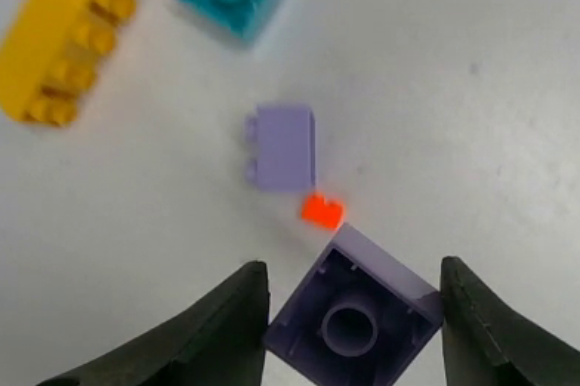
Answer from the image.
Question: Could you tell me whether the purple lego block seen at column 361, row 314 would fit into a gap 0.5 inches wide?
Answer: No.

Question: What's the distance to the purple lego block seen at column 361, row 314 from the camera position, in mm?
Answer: About 133 millimeters.

